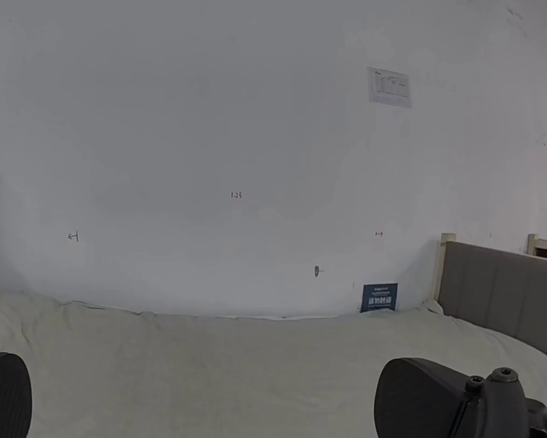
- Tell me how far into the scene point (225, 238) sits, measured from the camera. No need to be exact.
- 1.15 meters
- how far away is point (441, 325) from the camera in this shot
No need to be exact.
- 1.05 meters
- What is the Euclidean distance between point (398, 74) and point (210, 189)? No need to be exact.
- 1.00 meters
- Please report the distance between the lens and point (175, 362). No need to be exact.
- 0.72 meters
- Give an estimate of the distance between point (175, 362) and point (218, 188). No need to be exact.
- 0.65 meters
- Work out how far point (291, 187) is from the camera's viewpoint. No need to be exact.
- 1.19 meters
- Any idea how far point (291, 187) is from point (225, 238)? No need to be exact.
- 0.32 meters
